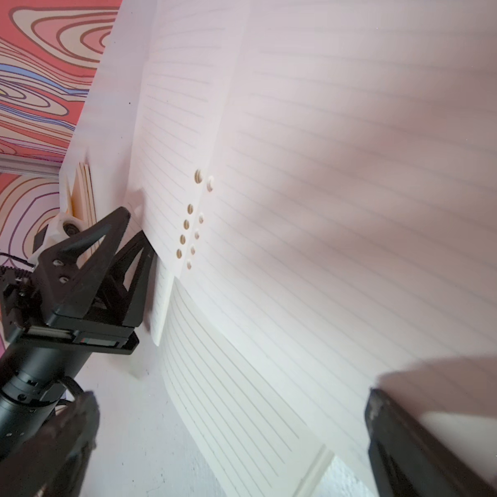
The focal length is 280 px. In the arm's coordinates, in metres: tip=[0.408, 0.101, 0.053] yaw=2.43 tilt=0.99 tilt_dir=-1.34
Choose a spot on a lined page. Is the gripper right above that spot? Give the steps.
Lined page: at (266, 456)
Where the gripper would land: (305, 379)
Offset right in the picture ≈ -0.027 m
Offset up in the picture ≈ -0.044 m
Picture right, in the arm's axes = (cos(yaw), sin(yaw)) = (cos(2.43), sin(2.43)) = (-0.757, 0.653)
Picture up, in the arm's axes = (-sin(yaw), cos(yaw)) = (-0.653, -0.757)
Move = offset right × picture right + offset up × picture up = -0.027 × (-0.757, 0.653) + (-0.044) × (-0.653, -0.757) = (0.049, 0.016) m
Goal = tip + move = (0.408, 0.101) + (0.049, 0.016) = (0.457, 0.117) m
Length of the move = √(0.049² + 0.016²) = 0.052 m
Lined up (within 0.02 m)? 0.052 ≥ 0.02, so no
